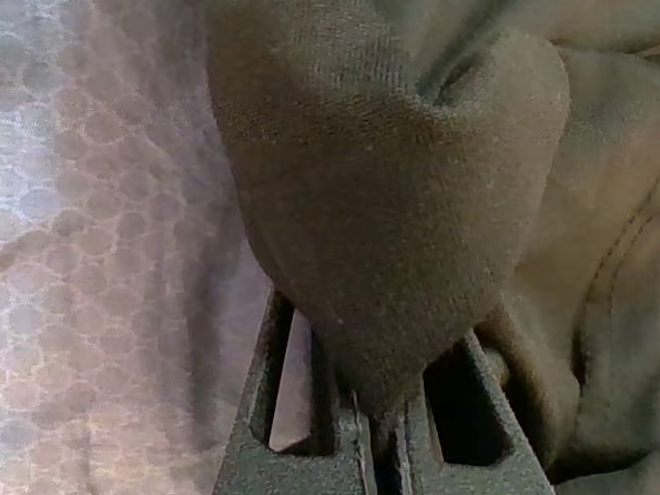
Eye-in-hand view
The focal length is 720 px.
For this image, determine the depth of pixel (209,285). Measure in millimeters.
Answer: 171 millimeters
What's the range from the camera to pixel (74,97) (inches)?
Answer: 6.0 inches
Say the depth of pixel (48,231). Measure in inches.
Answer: 6.0 inches
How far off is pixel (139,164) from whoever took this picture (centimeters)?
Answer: 15.9 centimeters
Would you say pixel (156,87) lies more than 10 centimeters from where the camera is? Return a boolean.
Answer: true
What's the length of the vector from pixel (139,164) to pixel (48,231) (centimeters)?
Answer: 2.4 centimeters
